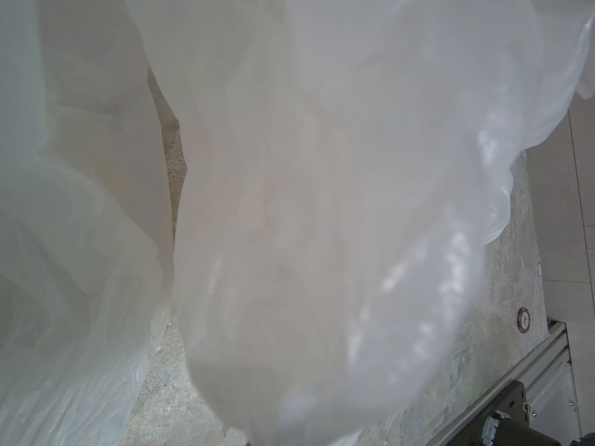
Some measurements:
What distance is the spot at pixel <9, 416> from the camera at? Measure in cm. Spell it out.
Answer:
thirteen centimetres
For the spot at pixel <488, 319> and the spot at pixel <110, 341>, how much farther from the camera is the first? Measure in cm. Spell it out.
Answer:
twenty-two centimetres
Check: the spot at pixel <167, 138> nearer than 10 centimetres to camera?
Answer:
no
